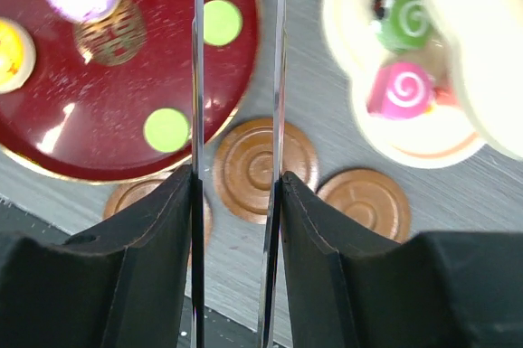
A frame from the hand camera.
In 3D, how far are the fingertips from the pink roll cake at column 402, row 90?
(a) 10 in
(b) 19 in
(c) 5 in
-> a
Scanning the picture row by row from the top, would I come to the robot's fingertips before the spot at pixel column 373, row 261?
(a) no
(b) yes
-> b
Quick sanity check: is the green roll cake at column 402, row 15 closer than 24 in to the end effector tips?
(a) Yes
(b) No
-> a
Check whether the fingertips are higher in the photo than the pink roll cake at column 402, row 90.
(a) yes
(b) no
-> b
